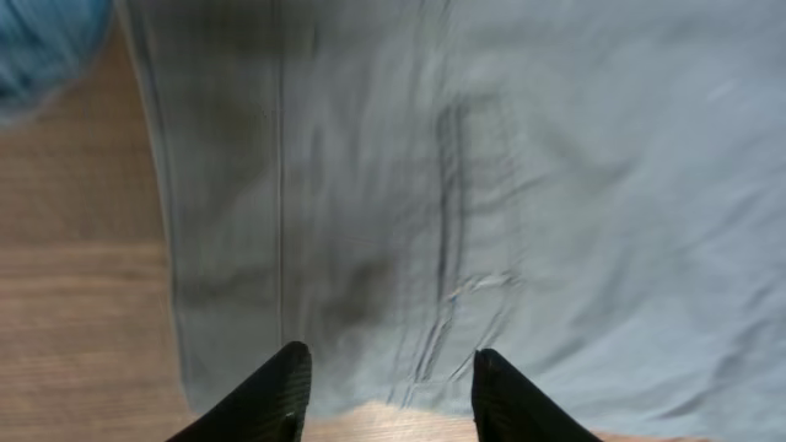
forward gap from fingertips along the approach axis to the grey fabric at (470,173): 3.5 inches
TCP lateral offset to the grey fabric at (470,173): 1.3 inches right
